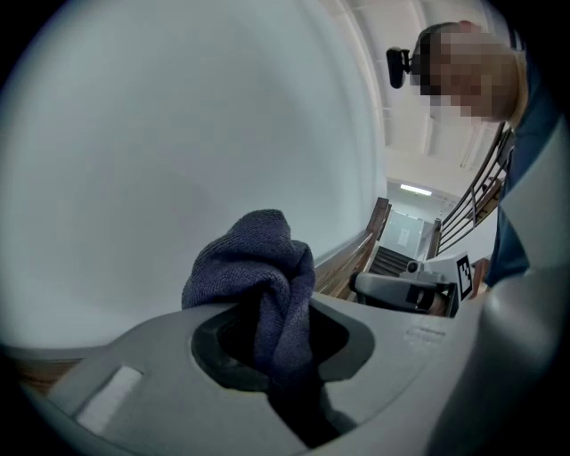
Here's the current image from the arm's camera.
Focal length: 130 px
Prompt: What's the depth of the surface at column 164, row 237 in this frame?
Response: 14.6 centimeters

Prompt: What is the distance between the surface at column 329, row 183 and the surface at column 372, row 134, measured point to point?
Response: 62.6 centimeters

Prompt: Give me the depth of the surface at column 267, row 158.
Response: 22.6 centimeters

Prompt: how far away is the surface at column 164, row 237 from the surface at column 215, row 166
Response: 12.1 centimeters

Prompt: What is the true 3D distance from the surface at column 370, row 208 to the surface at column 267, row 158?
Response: 127.1 centimeters

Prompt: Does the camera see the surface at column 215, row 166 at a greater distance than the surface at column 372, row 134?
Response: no

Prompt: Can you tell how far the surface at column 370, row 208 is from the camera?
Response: 116.3 centimeters

